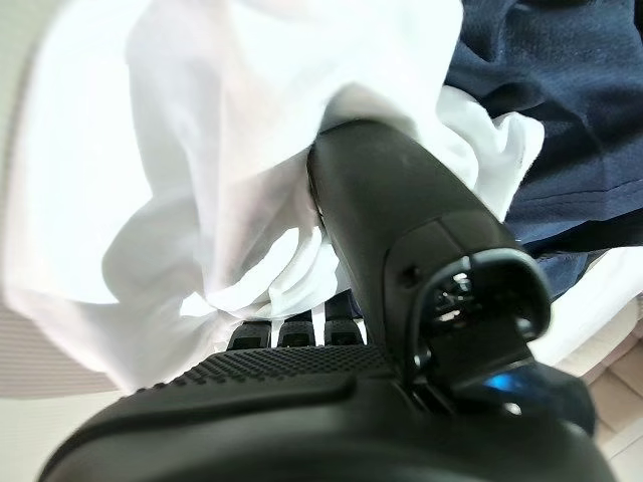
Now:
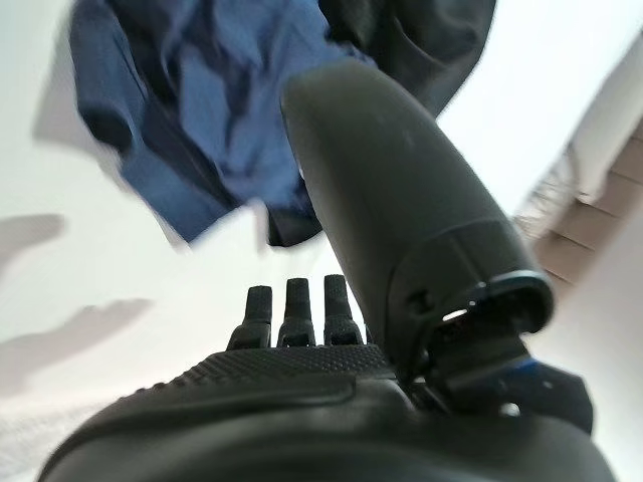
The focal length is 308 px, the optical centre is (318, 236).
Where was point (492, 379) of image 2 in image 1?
on the gripper
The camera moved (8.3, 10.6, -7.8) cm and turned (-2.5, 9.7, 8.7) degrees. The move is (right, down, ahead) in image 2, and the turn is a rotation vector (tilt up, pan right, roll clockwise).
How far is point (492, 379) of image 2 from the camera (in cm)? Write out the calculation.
In image 1: it moves with the camera, so can't triangulate
Depth ≈ 5.3 cm
